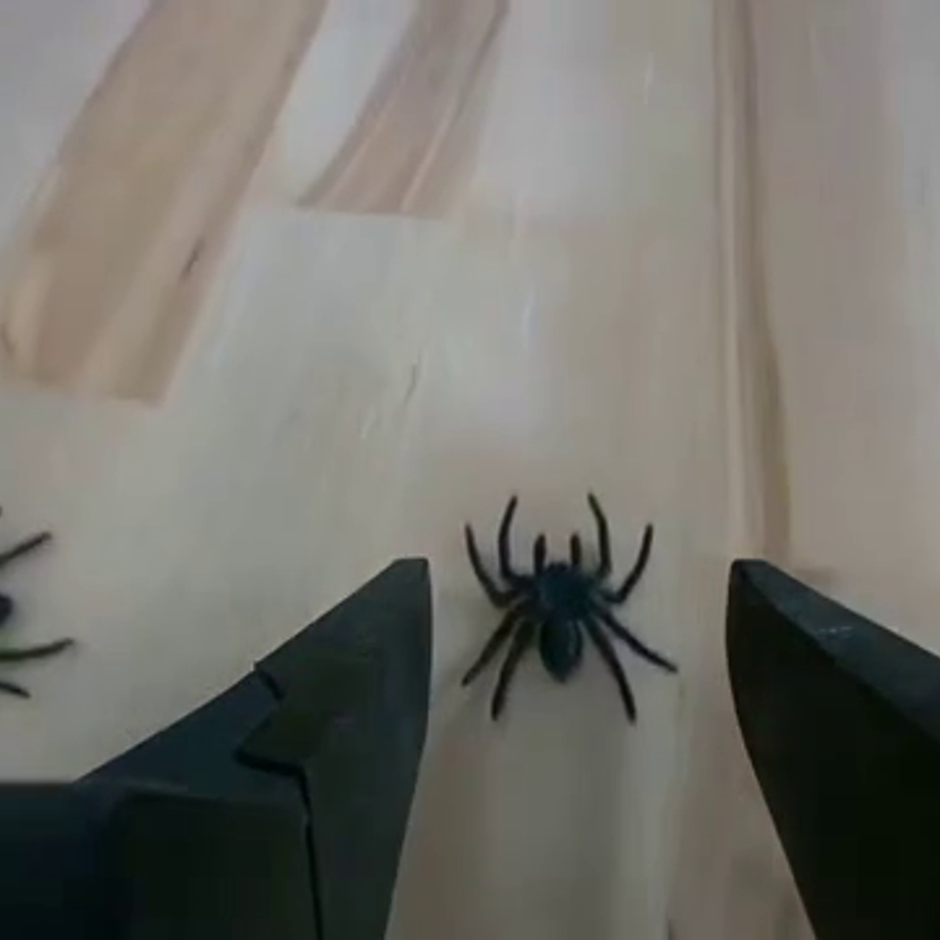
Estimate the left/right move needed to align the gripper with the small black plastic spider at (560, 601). Left by 4 mm.
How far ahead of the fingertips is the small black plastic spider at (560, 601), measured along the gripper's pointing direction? 12 mm.
